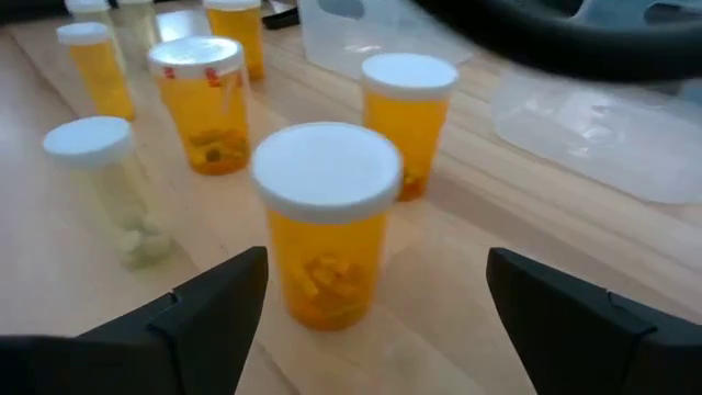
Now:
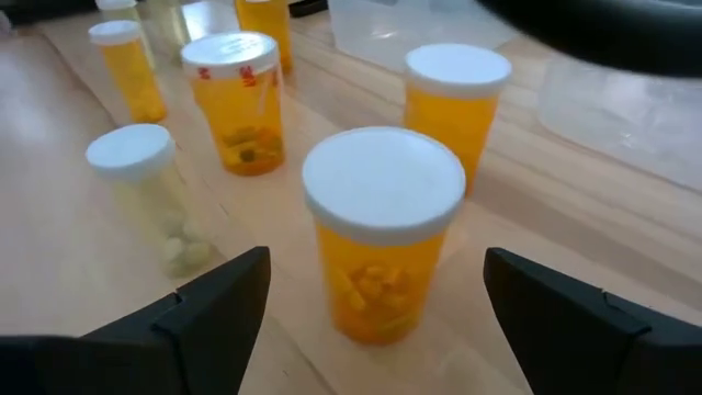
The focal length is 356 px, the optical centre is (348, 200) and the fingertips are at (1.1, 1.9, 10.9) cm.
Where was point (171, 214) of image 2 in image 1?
[131, 207]
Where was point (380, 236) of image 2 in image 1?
[323, 215]
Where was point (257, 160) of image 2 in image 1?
[222, 160]
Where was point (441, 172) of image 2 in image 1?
[378, 159]
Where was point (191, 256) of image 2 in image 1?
[150, 248]
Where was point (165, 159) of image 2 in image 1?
[124, 148]
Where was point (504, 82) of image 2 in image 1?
[452, 88]
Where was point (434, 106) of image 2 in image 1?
[388, 109]
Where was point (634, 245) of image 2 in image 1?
[573, 241]
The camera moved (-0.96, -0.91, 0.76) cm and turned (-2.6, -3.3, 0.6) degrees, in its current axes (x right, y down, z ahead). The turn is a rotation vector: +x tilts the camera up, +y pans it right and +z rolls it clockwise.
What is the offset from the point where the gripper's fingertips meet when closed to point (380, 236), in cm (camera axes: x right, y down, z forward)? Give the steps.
Match in image 1: (323, 215)
Lens distortion: small
Without the rotation = (323, 215) rotated by (2.6, 3.3, -0.6) degrees = (344, 199)
Parallax in y = 199 − 236 = -37 px
Pixels from centre = 199 − 200 = -1 px
Depth = (focal length × move down − pixels from centre × move ahead) ÷ parallax = (356 × (-0.91) − (-1) × 0.76) ÷ (-37) = (-323.96 − (-0.76)) ÷ (-37) = -323.2 ÷ (-37) = 8.7 cm
Right of the camera = (x − centre x) × depth ÷ focal length = (380 − 348) × 8.7 ÷ 356 = 0.8 cm
Down from the camera = (y − centre y) × depth ÷ focal length = (236 − 200) × 8.7 ÷ 356 = 0.9 cm
From the fingertips = (right, down, depth) − fingertips = (0.8, 0.9, 8.7) − (1.1, 1.9, 10.9) = (-0.3, -1.0, -2.2) cm
If I closed now, would that point be between the fingertips? maybe
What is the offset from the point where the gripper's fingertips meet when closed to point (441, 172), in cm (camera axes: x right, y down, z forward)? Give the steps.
Match in image 1: (378, 159)
Lens distortion: small
Without the rotation = (378, 159) rotated by (2.6, 3.3, -0.6) degrees = (399, 142)
Parallax in x = 399 − 441 = -42 px
Pixels from centre = 399 − 348 = 51 px
Depth = (focal length × move right − pixels from centre × move ahead) ÷ parallax = (356 × (-0.96) − 51 × 0.76) ÷ (-42) = (-341.76 − 38.76) ÷ (-42) = -380.52 ÷ (-42) = 9.1 cm
Right of the camera = (x − centre x) × depth ÷ focal length = (441 − 348) × 9.1 ÷ 356 = 2.4 cm
Down from the camera = (y − centre y) × depth ÷ focal length = (172 − 200) × 9.1 ÷ 356 = -0.7 cm
From the fingertips = (right, down, depth) − fingertips = (2.4, -0.7, 9.1) − (1.1, 1.9, 10.9) = (1.3, -2.6, -1.8) cm
If I closed now, would that point be between the fingertips? no
